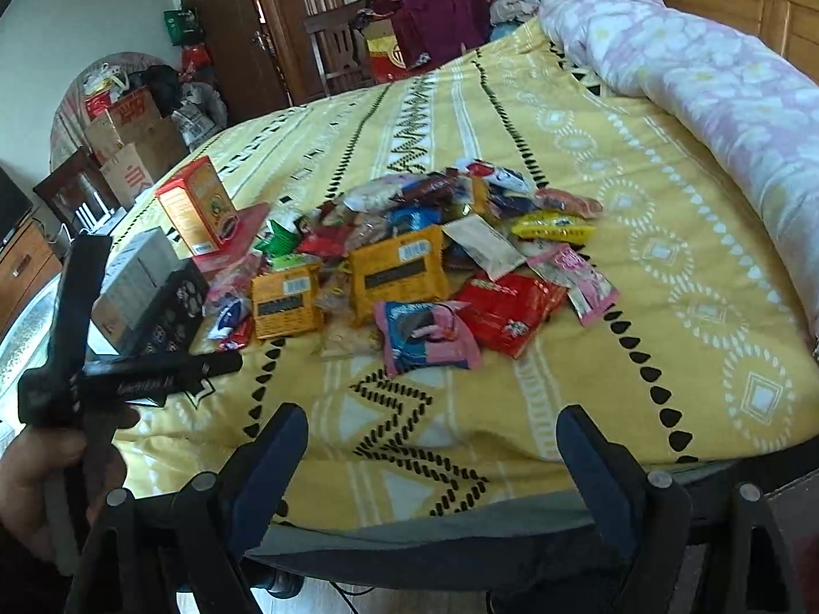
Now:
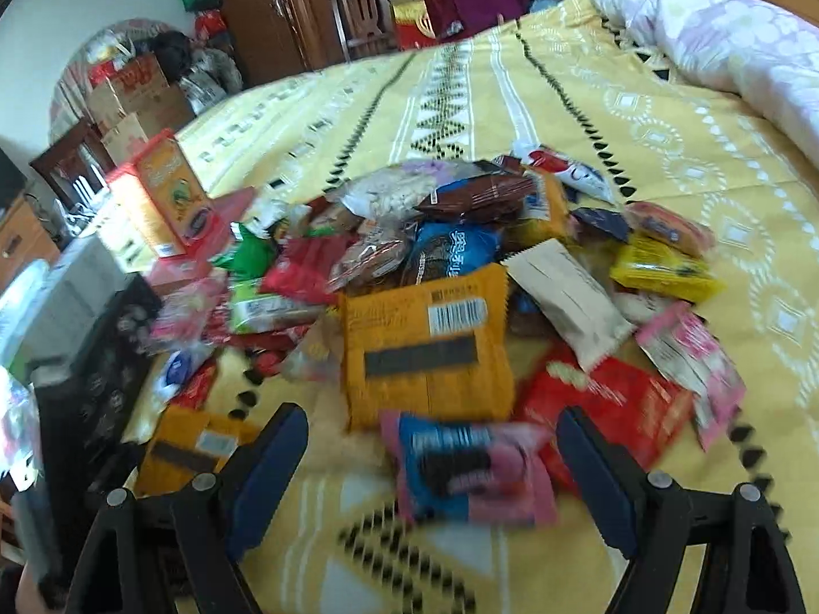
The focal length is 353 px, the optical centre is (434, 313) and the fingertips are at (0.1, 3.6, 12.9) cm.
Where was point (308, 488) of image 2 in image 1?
[330, 366]
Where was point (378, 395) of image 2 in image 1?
[372, 296]
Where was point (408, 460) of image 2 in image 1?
[390, 324]
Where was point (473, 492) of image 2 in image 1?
[427, 339]
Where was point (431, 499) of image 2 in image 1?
[403, 348]
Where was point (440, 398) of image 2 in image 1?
[407, 292]
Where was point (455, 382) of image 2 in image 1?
[415, 283]
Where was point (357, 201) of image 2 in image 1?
[355, 200]
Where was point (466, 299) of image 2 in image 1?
[419, 241]
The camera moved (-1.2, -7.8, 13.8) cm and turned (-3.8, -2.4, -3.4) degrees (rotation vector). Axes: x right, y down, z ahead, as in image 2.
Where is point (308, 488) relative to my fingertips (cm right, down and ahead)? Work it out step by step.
Same point in image 1: (330, 366)
Lens distortion: too large to triangulate
Estimated depth ≈ 17.6 cm
Right of the camera ≈ -7.3 cm
Down from the camera ≈ 10.2 cm
From the fingertips = (right, down, depth) - fingertips = (-7.3, 10.2, 17.6) - (0.1, 3.6, 12.9) = (-7.4, 6.6, 4.7) cm
Between the fingers? no
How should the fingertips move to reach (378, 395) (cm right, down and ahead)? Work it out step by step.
Same point in image 1: (372, 296)
Lens distortion: small
With the camera's turn undone = (372, 296) rotated by (3.8, 2.4, 3.4) degrees = (389, 269)
Shift in y = 269 - 395 = -126 px
Pixels from centre = 269 - 313 = -44 px
Depth = (focal length * move down - pixels from centre * move ahead) / shift = (353 * (-7.8) - (-44) * 13.8) / (-126) = (-2753.4 - (-607.2)) / (-126) = -2146.2 / (-126) = 17.0 cm
Right of the camera ≈ -2.8 cm
Down from the camera ≈ 4.1 cm
From the fingertips = (right, down, depth) - fingertips = (-2.8, 4.1, 17.0) - (0.1, 3.6, 12.9) = (-2.9, 0.5, 4.1) cm
Between the fingers? no
